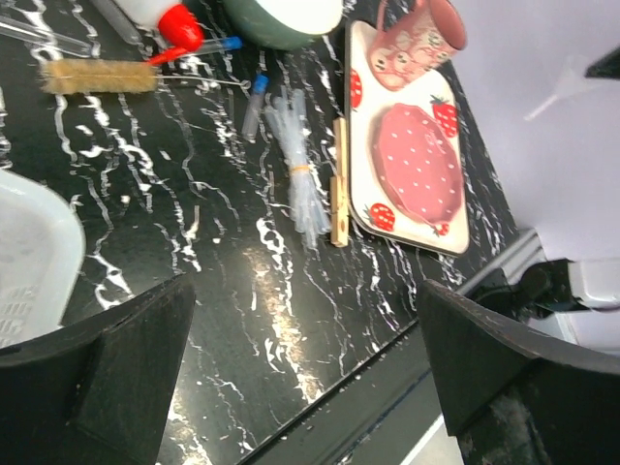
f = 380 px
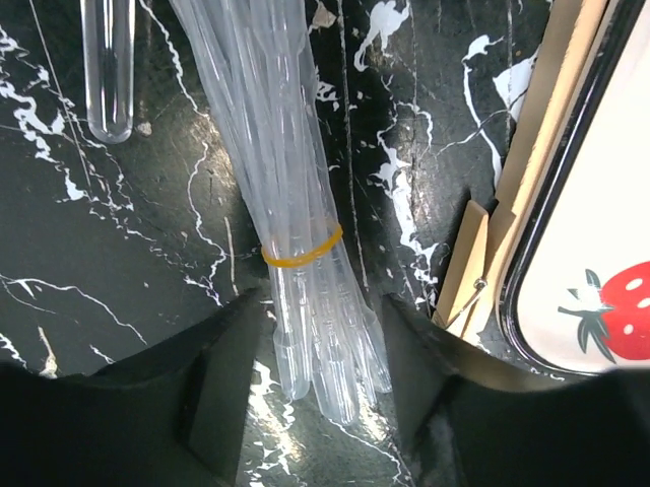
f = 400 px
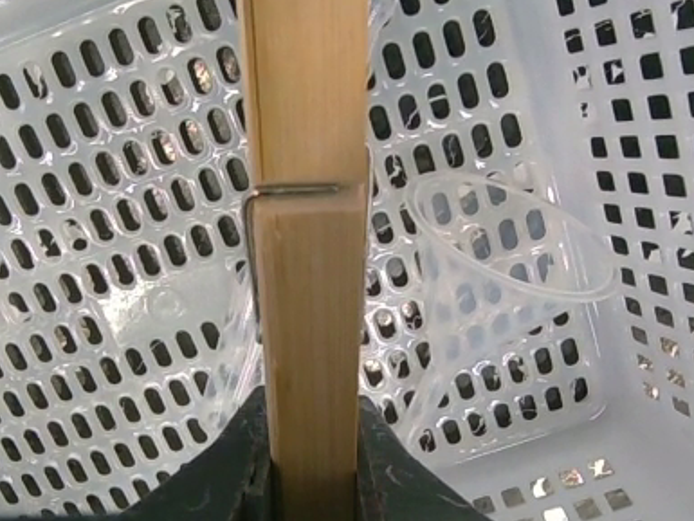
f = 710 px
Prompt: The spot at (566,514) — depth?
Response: Roughly 8.9 inches.

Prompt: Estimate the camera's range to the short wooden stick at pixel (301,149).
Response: Roughly 2.8 inches.

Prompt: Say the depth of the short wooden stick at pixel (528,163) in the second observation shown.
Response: Roughly 4.9 inches.

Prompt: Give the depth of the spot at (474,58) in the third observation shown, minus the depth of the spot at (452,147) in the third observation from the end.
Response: -16.4 inches.

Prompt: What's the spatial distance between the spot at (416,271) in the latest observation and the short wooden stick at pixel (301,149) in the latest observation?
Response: Roughly 6.5 inches.

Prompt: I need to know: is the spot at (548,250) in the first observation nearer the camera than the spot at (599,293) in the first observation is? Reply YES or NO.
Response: NO.

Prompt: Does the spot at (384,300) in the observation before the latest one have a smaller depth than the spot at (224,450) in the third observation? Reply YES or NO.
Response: NO.

